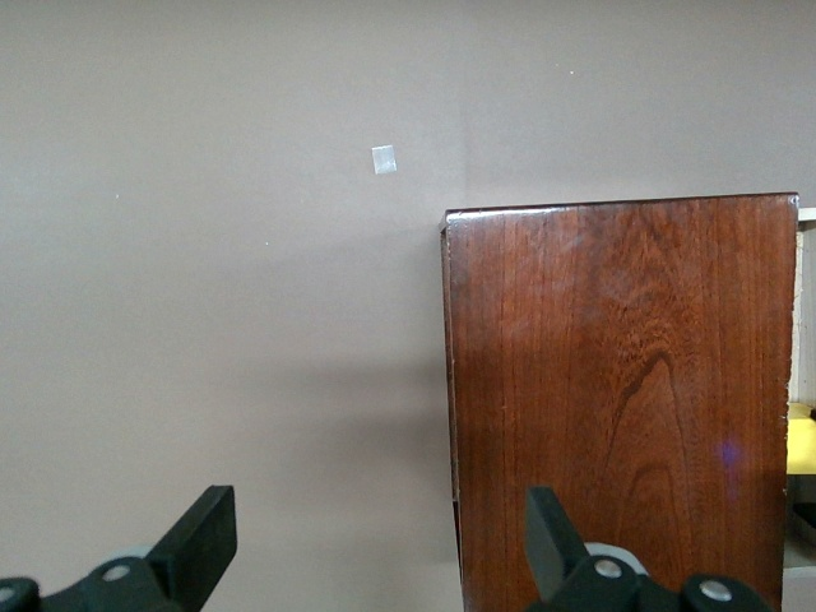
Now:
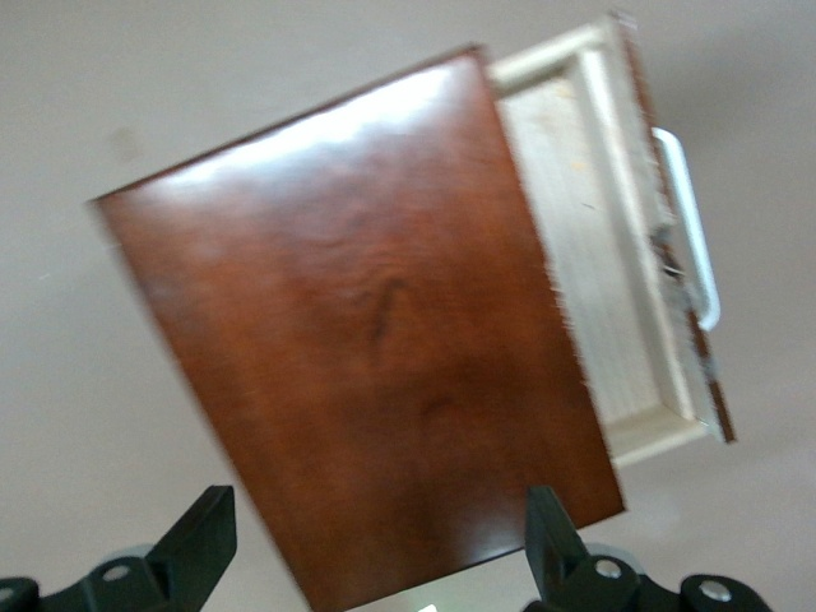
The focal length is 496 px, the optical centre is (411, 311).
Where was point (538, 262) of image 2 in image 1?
[784, 377]
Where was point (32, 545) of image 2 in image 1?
[148, 476]
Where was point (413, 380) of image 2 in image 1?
[643, 441]
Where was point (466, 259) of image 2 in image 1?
[725, 354]
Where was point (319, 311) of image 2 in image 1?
[591, 358]
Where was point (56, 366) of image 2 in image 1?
[243, 322]
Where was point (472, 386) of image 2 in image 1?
[689, 462]
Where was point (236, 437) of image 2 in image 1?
[475, 442]
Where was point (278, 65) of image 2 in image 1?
[538, 137]
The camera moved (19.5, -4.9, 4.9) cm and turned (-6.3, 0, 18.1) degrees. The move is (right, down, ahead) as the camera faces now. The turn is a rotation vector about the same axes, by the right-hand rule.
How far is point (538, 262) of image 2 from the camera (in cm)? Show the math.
In image 1: (784, 377)
Lens distortion: small
Without the rotation = (784, 377) rotated by (6.3, 0, -18.1) degrees = (779, 204)
Disparity in x = 779 - 538 = 241 px
Pixels from centre = 779 - 411 = 368 px
Depth = (focal length * move right - pixels from centre * move ahead) / disparity = (496 * 19.5 - 368 * 4.9) / 241 = (9672 - 1803.2) / 241 = 7868.8 / 241 = 32.7 cm
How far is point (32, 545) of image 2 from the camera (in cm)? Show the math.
In image 1: (148, 476)
Lens distortion: small
Without the rotation = (148, 476) rotated by (6.3, 0, -18.1) degrees = (211, 488)
Disparity in x = 211 - 32 = 179 px
Pixels from centre = 211 - 411 = -200 px
Depth = (focal length * move right - pixels from centre * move ahead) / disparity = (496 * 19.5 - (-200) * 4.9) / 179 = (9672 - (-980)) / 179 = 10652 / 179 = 59.5 cm
